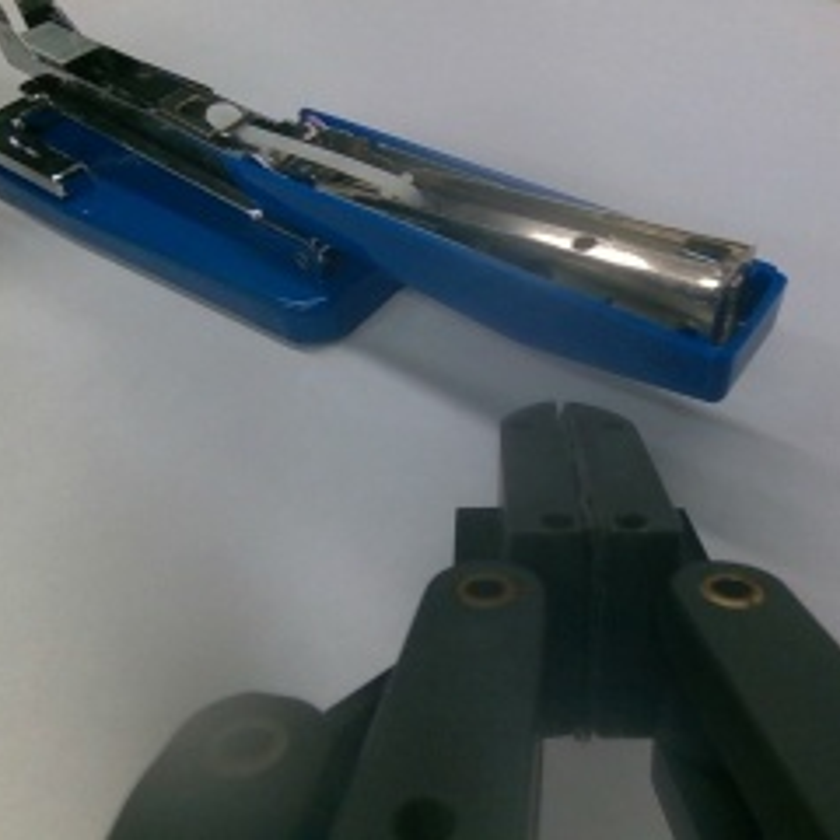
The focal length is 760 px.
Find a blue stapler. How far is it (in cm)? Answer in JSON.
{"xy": [288, 218], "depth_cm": 16.1}
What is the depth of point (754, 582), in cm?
7.0
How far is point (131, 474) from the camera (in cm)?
14.9
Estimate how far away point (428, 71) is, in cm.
24.3
